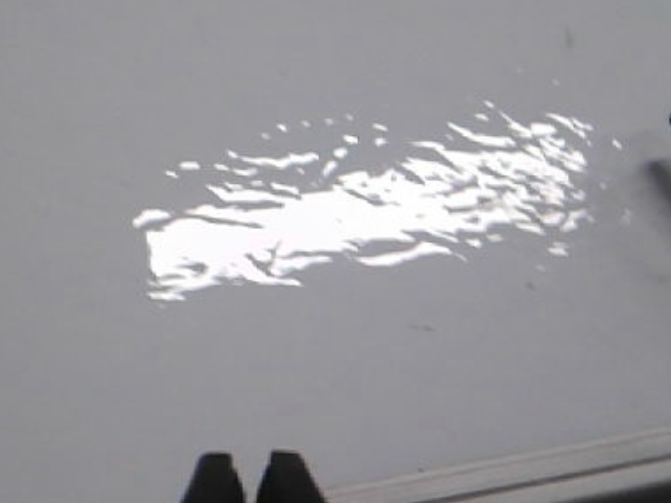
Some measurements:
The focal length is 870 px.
distance camera the point at (321,64)
Use meters. Roughly is fine. Return JSON. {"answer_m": 0.33}
What depth would a depth sensor at the camera report for the point at (300,303)? Use meters. Roughly is fine. Return JSON. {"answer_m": 0.29}
So how far away from us is the point at (363,307) in this picture? Use meters. Roughly is fine. Return JSON. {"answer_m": 0.29}
How far away does the point at (149,328) sit from the point where this was shot? Use meters. Roughly is fine. Return JSON. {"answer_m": 0.28}
Can you tell how far the point at (438,496) is from the camera? Use meters. Roughly is fine. Return JSON. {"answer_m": 0.27}
Depth to the point at (117,167), please. Use meters. Roughly is fine. Return JSON. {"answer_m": 0.30}
does the point at (7,374) sit further than 0.47 m away from the lens
Return JSON. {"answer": false}
distance the point at (117,167) and the point at (149,328)
Use meters. Roughly is fine. Return JSON. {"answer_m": 0.06}
